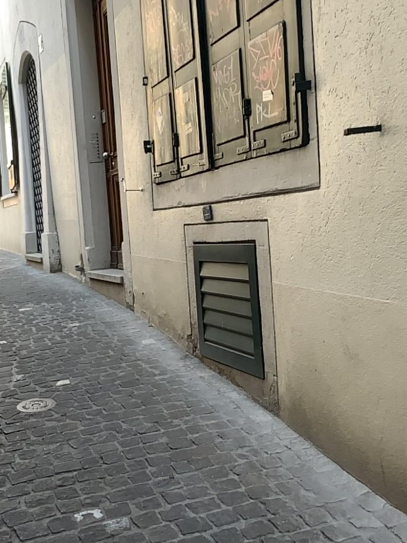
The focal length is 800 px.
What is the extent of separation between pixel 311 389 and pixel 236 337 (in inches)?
32.2

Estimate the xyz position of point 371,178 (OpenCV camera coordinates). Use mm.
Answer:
(549, -304, 2659)

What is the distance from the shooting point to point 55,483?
120 inches

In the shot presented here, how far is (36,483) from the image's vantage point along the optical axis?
3046 mm

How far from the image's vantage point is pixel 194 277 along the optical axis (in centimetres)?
445

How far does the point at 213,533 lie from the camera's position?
263cm

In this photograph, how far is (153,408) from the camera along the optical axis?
150 inches

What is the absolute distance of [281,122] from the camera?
3272mm

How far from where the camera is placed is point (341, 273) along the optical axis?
2.92 m

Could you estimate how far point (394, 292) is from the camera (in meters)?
2.61

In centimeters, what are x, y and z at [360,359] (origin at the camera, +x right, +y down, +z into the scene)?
(54, 31, 286)

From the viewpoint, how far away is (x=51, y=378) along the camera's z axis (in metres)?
4.34

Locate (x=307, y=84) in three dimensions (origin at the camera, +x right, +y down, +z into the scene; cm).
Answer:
(39, -70, 302)

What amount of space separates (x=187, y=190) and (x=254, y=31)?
122cm
